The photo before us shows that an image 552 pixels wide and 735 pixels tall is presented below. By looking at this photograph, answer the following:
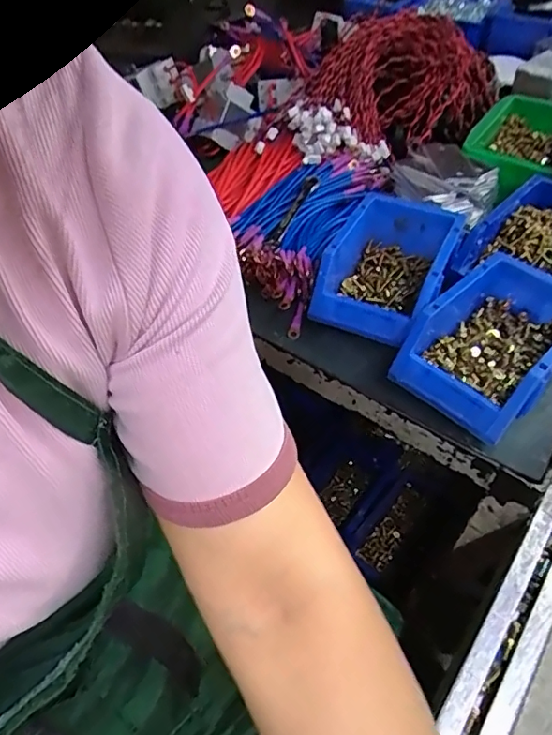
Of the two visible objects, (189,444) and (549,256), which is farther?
(549,256)

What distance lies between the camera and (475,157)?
23.99 inches

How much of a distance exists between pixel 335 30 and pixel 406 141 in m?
0.20

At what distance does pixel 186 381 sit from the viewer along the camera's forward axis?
221mm

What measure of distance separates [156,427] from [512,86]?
75.2cm

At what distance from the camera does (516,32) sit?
37.30 inches

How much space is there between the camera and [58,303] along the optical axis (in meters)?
0.18

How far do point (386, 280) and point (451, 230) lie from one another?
78mm

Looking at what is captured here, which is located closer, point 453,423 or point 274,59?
point 453,423

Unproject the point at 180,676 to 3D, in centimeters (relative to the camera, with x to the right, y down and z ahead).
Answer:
(-7.3, 23.5, 39.2)

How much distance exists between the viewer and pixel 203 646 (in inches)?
17.11

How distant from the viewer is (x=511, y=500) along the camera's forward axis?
16.87 inches

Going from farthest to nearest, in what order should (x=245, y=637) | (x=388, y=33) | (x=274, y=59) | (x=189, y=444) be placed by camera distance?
(x=274, y=59) → (x=388, y=33) → (x=245, y=637) → (x=189, y=444)

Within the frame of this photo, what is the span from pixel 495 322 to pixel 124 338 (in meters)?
0.39

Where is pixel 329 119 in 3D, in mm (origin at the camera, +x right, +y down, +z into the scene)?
(65, -302, 656)

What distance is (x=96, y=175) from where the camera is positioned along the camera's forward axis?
189mm

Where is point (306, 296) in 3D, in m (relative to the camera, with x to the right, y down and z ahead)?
(0.031, -0.070, 0.531)

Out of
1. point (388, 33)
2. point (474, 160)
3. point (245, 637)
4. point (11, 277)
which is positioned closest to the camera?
point (11, 277)

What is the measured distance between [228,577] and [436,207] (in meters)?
0.45

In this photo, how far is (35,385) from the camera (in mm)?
194

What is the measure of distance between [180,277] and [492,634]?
1.072 feet

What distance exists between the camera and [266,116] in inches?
29.64

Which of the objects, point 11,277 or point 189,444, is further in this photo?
point 189,444
